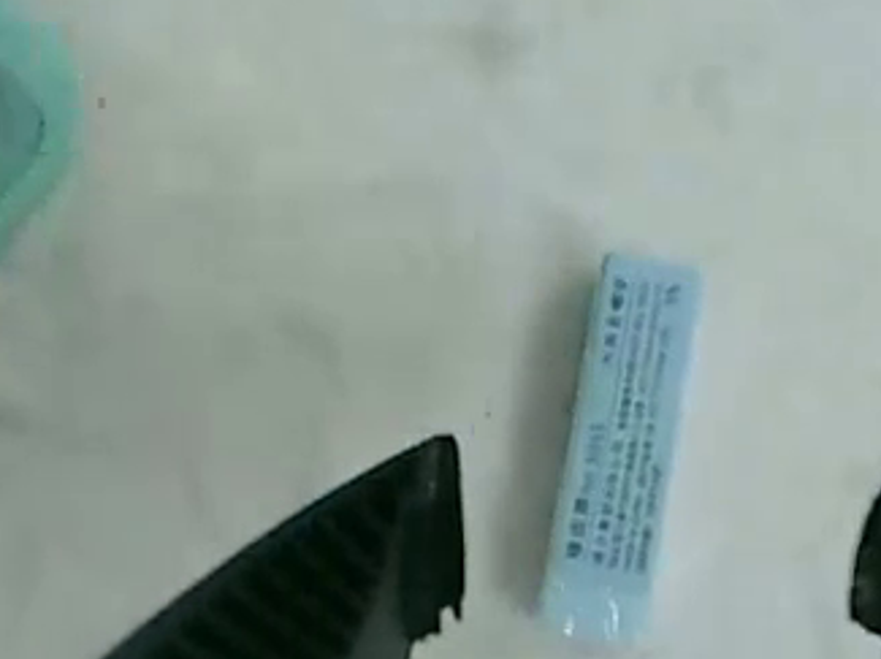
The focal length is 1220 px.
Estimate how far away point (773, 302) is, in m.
0.201
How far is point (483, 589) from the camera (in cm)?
18.9
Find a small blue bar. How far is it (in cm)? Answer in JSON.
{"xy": [622, 443], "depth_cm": 18.0}
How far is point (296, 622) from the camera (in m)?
0.099
